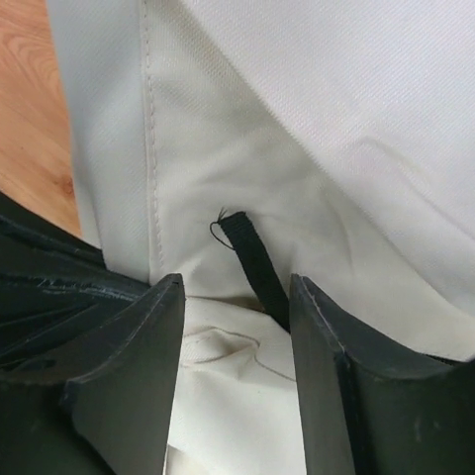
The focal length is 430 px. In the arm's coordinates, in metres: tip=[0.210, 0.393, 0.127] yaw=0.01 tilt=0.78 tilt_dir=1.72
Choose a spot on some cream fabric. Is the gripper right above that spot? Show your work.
Cream fabric: pixel (423, 134)
Going straight down, the gripper lands at: (226, 277)
Offset right in the picture ≈ 0.066 m
Offset up in the picture ≈ 0.049 m
Picture right, in the arm's axes = (cos(yaw), sin(yaw)) = (cos(0.01), sin(0.01)) = (1.000, 0.010)
Picture up, in the arm's axes = (-sin(yaw), cos(yaw)) = (-0.010, 1.000)
Move = offset right × picture right + offset up × picture up = 0.066 × (1.000, 0.010) + 0.049 × (-0.010, 1.000) = (0.066, 0.050) m
New position = tip + move = (0.210, 0.393) + (0.066, 0.050) = (0.276, 0.443) m
Length of the move = √(0.066² + 0.050²) = 0.083 m
Lined up (within 0.02 m)? 0.083 ≥ 0.02, so no
